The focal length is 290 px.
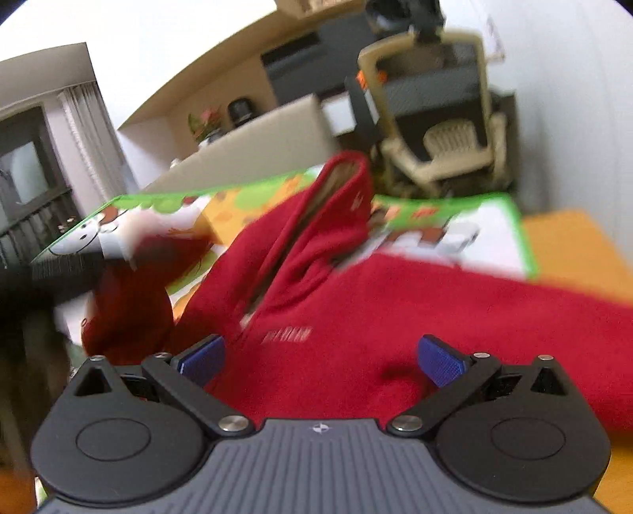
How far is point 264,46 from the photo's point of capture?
1.49m

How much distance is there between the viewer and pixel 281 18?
3.831ft

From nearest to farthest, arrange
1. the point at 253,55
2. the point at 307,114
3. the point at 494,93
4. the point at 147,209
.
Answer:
the point at 147,209 → the point at 494,93 → the point at 307,114 → the point at 253,55

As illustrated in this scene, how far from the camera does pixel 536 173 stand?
3.641 ft

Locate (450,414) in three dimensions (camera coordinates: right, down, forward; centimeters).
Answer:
(3.2, 3.5, 6.0)

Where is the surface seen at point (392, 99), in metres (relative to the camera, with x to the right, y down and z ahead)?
(0.245, -0.573, 0.862)

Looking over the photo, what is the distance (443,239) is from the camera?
34.7 centimetres

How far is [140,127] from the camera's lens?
180.4 centimetres

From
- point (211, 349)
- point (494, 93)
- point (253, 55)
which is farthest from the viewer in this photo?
point (253, 55)

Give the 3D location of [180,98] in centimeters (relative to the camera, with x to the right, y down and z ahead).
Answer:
(-106.2, -129.4, 178.0)

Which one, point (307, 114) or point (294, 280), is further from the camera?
point (307, 114)

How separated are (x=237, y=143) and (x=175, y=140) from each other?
43.43 inches

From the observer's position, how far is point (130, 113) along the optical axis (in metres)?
1.54

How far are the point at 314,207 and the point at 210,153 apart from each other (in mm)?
1381

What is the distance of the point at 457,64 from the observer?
2.494ft

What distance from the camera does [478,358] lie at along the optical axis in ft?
0.28

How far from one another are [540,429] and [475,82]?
1169mm

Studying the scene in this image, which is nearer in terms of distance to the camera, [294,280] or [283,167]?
[294,280]

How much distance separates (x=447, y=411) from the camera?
0.06 meters

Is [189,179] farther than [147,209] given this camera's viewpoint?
Yes

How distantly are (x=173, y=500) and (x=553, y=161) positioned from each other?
1.38 metres

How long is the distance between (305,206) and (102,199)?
2800mm

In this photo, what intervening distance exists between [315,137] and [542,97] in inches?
41.01
